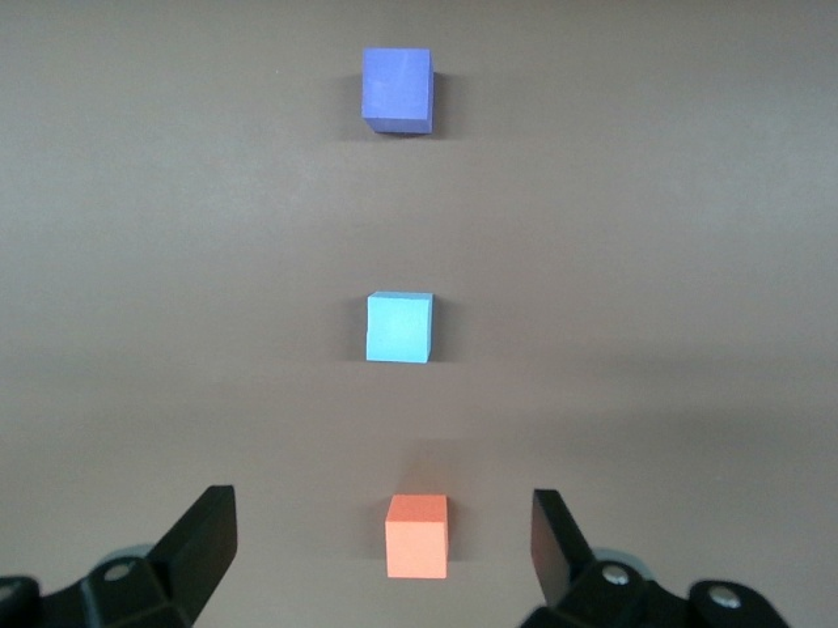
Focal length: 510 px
To grasp the orange block at (415, 537), what opening width is needed? 0.06 metres
Tell me the distance between the orange block at (415, 537) and the purple block at (396, 90). 0.43 metres
depth of the blue block at (400, 326) 0.48 metres
